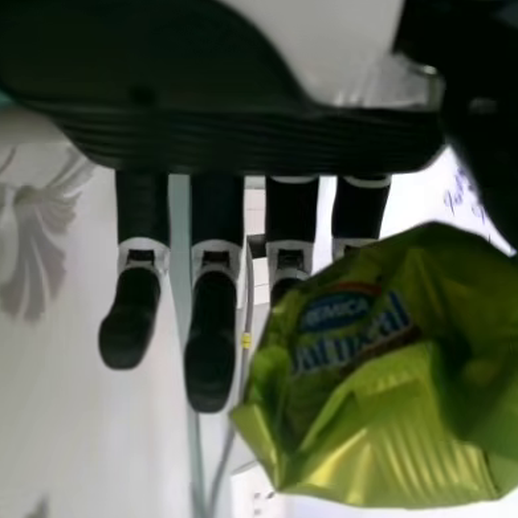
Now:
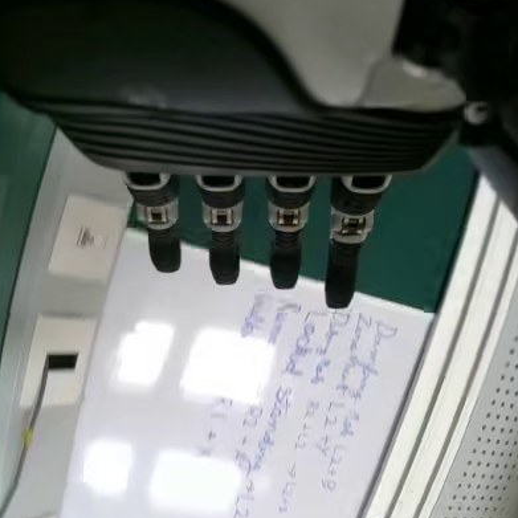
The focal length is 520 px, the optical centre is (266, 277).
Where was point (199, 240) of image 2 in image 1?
hidden
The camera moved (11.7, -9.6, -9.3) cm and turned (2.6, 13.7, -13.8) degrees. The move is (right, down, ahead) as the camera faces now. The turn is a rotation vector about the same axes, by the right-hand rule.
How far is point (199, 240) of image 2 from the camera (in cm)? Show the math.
Same point in image 1: hidden, so can't triangulate
Depth ≈ 52.2 cm
